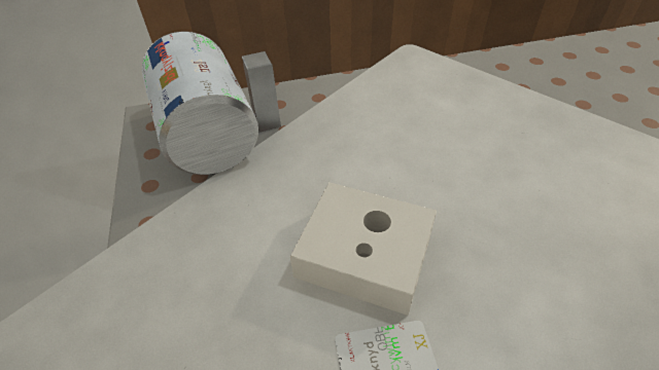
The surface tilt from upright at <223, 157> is 0 degrees.
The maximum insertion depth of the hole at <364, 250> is 0.01 meters.
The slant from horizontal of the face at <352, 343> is 0 degrees.
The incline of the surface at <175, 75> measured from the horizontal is 16 degrees.
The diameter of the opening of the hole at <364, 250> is 0.01 meters.
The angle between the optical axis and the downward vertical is 43 degrees.
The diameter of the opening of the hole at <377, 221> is 0.02 meters.
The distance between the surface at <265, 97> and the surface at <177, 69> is 0.07 meters.
